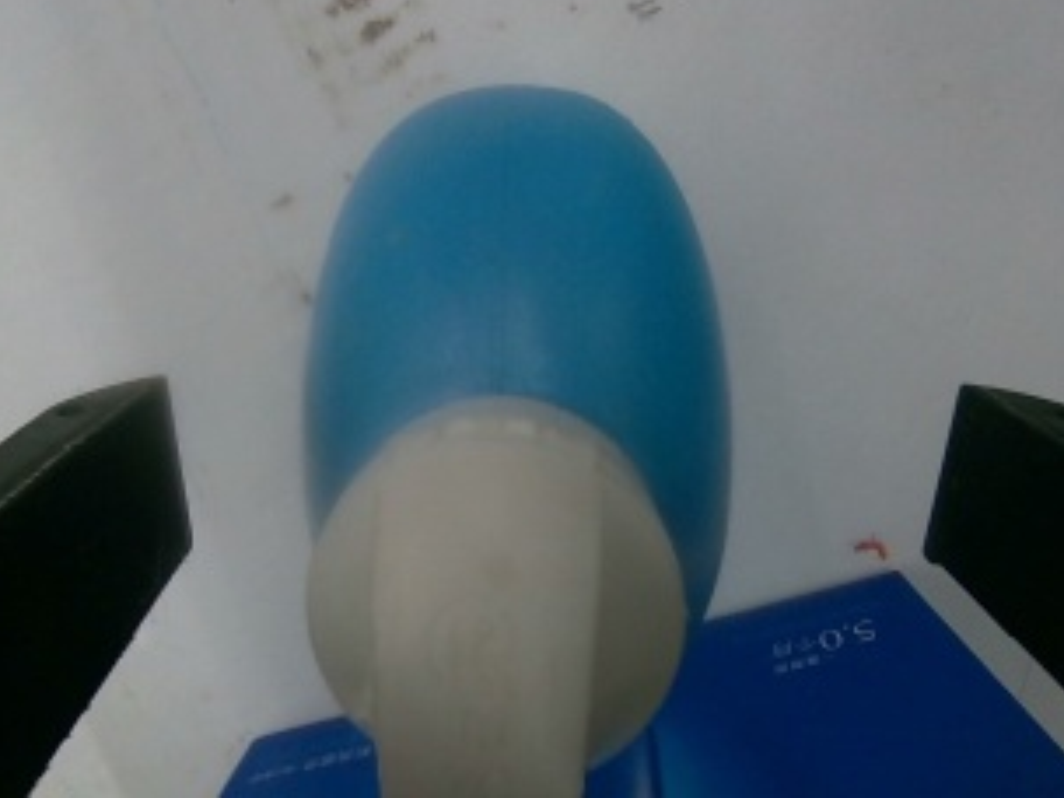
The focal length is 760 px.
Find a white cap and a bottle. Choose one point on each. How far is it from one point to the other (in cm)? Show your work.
White cap: pixel (498, 596), depth ≈ 5.7 cm
Bottle: pixel (519, 376), depth ≈ 7.5 cm
Difference in the image plane ≈ 1.7 cm
Depth difference = 7.5 - 5.7 = 1.8 cm
Straight-line distance = sqrt(difference in the image plane^2 + depth difference^2) = sqrt(1.7^2 + 1.8^2) = 2.5 cm
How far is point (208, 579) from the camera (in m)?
0.281
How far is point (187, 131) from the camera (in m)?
0.244
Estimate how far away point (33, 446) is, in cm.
7.4
